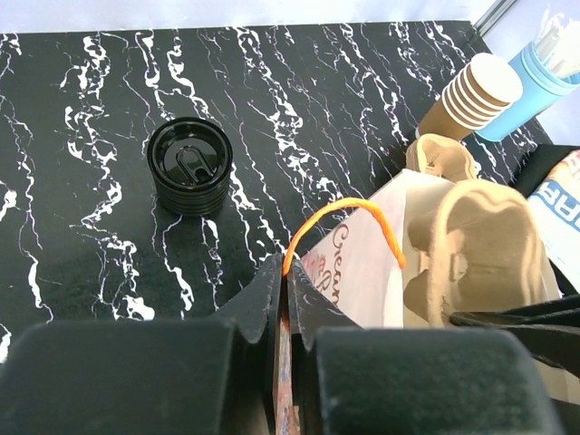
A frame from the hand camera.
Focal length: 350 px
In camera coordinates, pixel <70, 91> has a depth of 46.1 cm.
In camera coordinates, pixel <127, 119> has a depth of 47.2 cm.
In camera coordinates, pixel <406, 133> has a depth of 62.7 cm.
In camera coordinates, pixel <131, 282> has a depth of 39.8 cm.
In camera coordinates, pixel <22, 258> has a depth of 37.3 cm.
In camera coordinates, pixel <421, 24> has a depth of 77.5 cm.
